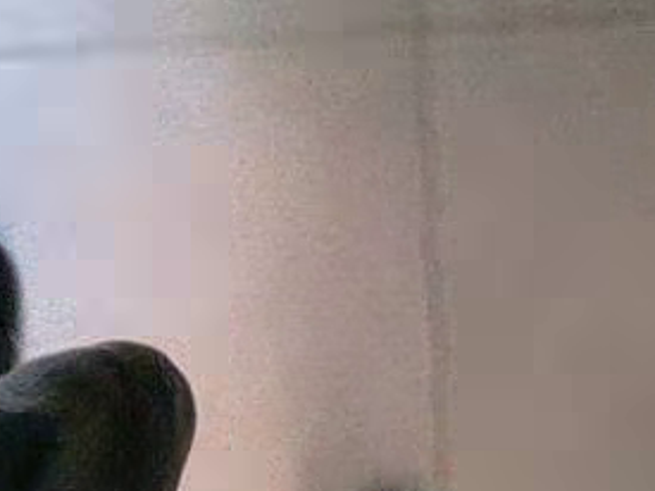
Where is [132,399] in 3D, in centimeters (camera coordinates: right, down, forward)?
(-1.9, 1.5, 9.2)

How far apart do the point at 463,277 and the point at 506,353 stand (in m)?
0.056

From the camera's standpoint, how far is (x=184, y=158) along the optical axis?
24.38 inches

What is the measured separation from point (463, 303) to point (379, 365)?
66 millimetres

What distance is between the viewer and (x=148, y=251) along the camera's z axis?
0.622m

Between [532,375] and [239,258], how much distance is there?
0.658 ft

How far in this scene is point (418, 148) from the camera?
607 millimetres

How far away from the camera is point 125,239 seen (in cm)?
62.3

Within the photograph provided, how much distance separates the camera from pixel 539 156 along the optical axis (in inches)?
23.63

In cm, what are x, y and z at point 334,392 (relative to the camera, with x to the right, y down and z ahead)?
(0.5, 9.5, 61.6)

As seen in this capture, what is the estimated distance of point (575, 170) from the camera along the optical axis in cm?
59.9

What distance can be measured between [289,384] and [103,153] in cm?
18.7

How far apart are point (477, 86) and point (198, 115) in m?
0.175

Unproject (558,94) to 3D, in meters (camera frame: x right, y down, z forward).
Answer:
(0.143, -0.093, 0.598)

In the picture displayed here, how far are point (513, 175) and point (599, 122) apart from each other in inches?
2.42

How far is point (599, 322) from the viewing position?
60.0 centimetres

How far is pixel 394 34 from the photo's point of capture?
60.6 cm

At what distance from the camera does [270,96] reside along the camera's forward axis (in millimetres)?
614
